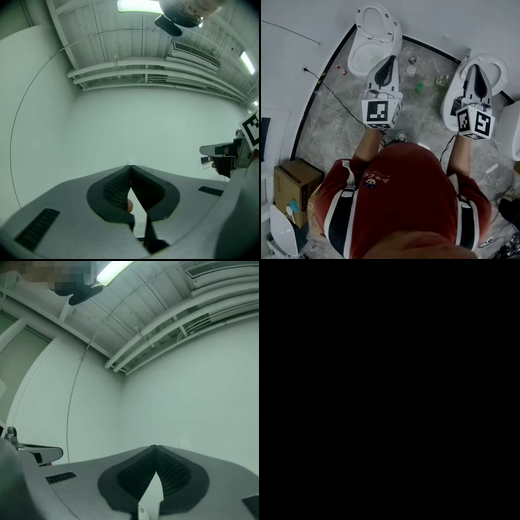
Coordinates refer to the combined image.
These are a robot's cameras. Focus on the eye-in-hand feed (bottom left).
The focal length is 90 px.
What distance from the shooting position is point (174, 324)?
1099mm

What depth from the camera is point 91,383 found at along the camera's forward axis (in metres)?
1.696

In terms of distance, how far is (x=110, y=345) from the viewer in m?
2.057

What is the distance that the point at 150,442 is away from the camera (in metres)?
0.987

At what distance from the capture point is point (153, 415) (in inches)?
44.55

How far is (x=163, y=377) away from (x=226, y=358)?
88.5 centimetres

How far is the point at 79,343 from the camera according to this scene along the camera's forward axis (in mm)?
1801

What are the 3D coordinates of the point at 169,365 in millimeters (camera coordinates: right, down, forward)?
(606, -401, 1315)

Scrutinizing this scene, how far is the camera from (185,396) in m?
0.888

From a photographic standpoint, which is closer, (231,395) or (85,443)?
(231,395)

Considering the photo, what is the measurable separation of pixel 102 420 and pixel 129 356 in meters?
1.246

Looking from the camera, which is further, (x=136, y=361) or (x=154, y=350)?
(x=136, y=361)

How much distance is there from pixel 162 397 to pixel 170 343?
4.016ft

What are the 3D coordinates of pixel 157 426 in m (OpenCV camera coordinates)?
(0.321, 0.432, 1.011)

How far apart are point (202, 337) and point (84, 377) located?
207.5 cm

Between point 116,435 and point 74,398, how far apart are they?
0.922 m

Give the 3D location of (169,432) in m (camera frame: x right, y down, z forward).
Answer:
(0.414, 0.455, 0.857)

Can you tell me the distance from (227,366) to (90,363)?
7.195 feet

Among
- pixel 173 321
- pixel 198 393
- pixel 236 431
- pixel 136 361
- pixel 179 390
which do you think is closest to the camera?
pixel 236 431

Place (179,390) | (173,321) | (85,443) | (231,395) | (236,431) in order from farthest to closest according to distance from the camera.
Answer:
(173,321) → (85,443) → (179,390) → (231,395) → (236,431)

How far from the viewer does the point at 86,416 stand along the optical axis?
1.398 m

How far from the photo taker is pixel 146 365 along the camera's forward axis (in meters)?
1.816

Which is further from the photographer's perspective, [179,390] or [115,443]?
[115,443]
